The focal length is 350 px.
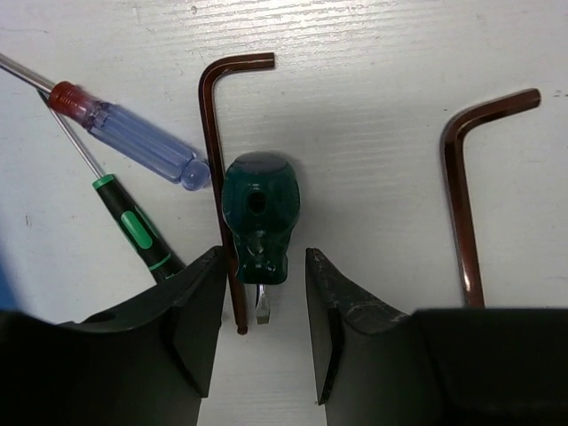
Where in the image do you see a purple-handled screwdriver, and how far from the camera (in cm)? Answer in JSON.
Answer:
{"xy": [134, 141], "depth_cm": 15.2}

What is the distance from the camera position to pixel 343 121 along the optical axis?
15.6 cm

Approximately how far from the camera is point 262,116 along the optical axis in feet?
0.515

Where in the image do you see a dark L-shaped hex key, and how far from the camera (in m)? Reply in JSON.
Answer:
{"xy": [215, 169], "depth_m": 0.164}

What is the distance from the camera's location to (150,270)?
7.01 inches

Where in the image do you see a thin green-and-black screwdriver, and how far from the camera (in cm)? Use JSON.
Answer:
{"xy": [136, 227], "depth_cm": 17.0}

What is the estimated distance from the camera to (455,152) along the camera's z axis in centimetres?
15.4

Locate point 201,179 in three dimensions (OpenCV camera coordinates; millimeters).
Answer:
(-34, -17, 157)

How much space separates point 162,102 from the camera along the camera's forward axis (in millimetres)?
157

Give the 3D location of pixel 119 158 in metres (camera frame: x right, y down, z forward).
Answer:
(-0.076, -0.028, 0.168)

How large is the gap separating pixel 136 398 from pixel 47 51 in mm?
158

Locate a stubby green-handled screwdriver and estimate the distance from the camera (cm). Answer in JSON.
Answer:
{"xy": [258, 212], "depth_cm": 13.4}

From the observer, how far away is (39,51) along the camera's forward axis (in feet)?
0.499

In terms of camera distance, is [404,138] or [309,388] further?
[309,388]

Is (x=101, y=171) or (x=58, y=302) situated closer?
(x=101, y=171)

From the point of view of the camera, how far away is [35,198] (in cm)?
17.9

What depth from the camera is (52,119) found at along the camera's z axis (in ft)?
0.534

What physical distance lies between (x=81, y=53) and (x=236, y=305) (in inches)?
5.64

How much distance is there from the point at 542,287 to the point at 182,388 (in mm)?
191

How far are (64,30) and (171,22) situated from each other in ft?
0.156
